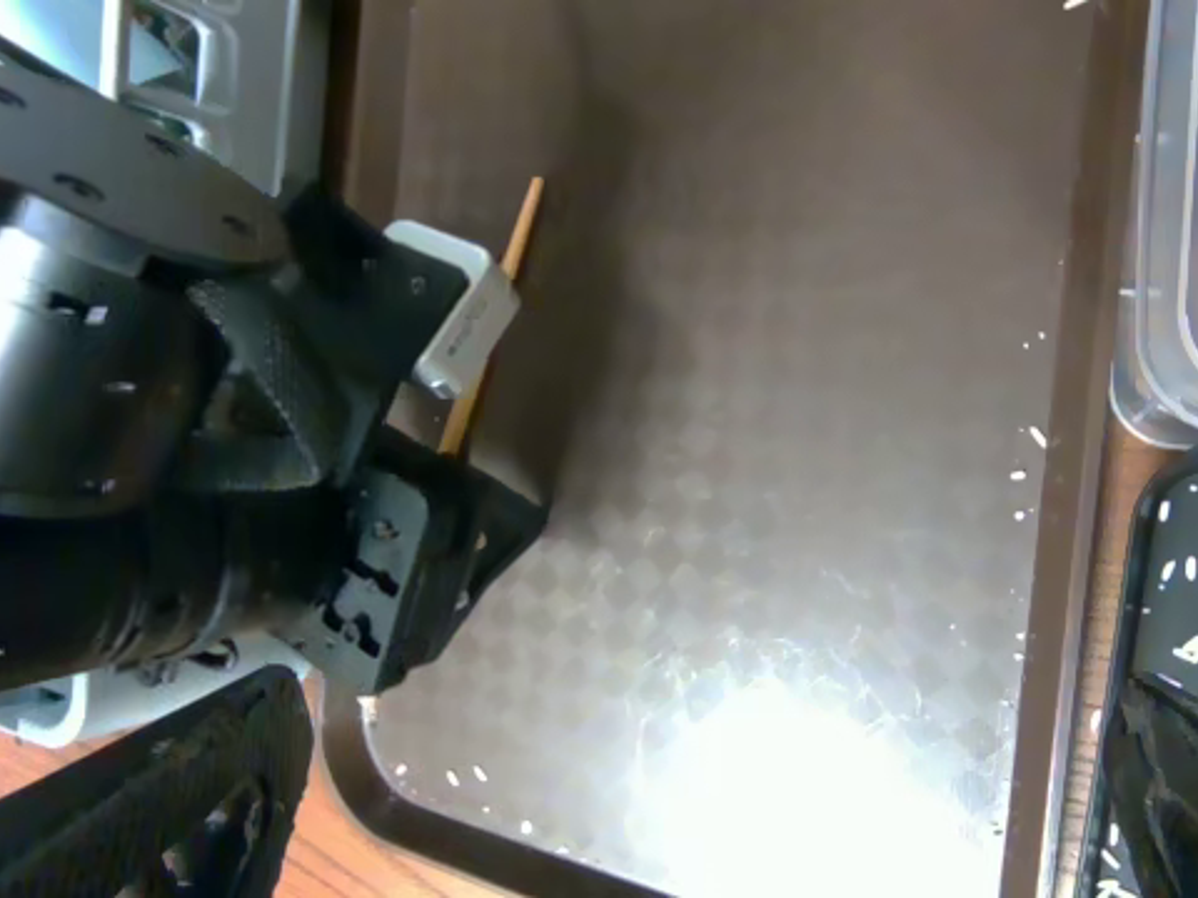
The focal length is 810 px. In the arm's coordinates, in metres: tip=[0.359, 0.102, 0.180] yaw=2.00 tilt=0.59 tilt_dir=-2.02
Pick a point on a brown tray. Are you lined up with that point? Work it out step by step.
Brown tray: at (904, 375)
Spot straight below the gripper: (922, 560)
Gap right in the picture ≈ -0.005 m
Gap up in the picture ≈ 0.061 m
Picture right, in the arm's axes = (cos(yaw), sin(yaw)) = (cos(2.00), sin(2.00)) = (-0.416, 0.909)
Picture up, in the arm's axes = (-sin(yaw), cos(yaw)) = (-0.909, -0.416)
Move = gap right × picture right + gap up × picture up = -0.005 × (-0.416, 0.909) + 0.061 × (-0.909, -0.416) = (-0.053, -0.030) m
Target = tip + move = (0.359, 0.102) + (-0.053, -0.030) = (0.306, 0.072) m
Length of the move = √((-0.053)² + (-0.030)²) = 0.061 m
Lined up (within 0.02 m)? 0.061 ≥ 0.02, so no
